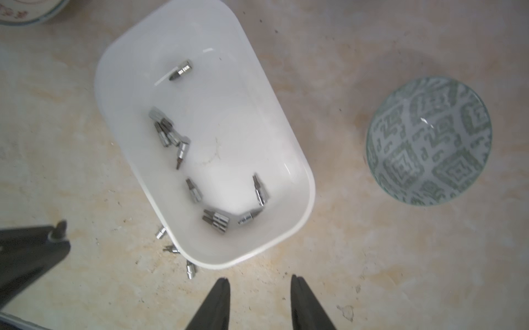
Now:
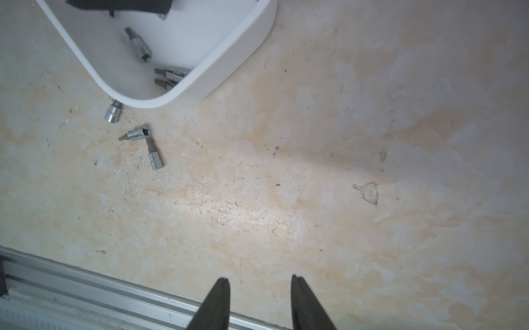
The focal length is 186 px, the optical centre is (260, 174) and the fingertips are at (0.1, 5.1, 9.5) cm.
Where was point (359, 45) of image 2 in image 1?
[347, 219]
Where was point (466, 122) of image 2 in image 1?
[409, 276]
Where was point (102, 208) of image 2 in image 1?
[133, 298]
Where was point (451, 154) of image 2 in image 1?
[400, 294]
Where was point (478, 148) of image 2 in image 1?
[417, 293]
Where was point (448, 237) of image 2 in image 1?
out of view
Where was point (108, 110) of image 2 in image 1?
[159, 229]
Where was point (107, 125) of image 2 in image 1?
[153, 237]
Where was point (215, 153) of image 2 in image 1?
[238, 271]
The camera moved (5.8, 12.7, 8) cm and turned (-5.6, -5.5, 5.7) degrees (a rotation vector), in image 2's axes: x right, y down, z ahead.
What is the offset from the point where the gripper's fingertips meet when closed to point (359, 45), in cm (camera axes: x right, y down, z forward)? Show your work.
Same point in image 1: (347, 219)
Lens distortion: small, but non-square pixels can throw off triangulation
Depth ≈ 16.5 cm
Right of the camera ≈ 8.7 cm
Down from the camera ≈ -10.7 cm
From the fingertips = (right, down, depth) - fingertips = (8.7, -10.7, 16.5) - (0.1, 5.1, 9.5) = (8.6, -15.8, 7.0) cm
Between the fingers? no
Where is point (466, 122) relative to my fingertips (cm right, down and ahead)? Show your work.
Same point in image 1: (409, 276)
Lens distortion: small, but non-square pixels can throw off triangulation
Depth ≈ 16.4 cm
Right of the camera ≈ 18.2 cm
Down from the camera ≈ -4.4 cm
From the fingertips = (right, down, depth) - fingertips = (18.2, -4.4, 16.4) - (0.1, 5.1, 9.5) = (18.1, -9.5, 6.9) cm
Between the fingers? no
